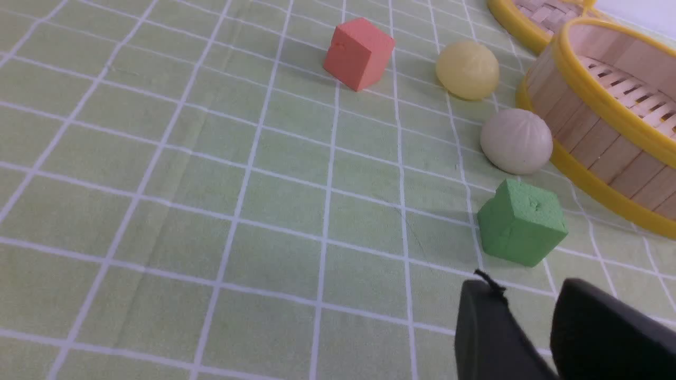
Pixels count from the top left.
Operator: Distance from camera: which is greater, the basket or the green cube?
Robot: basket
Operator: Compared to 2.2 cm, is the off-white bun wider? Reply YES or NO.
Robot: YES
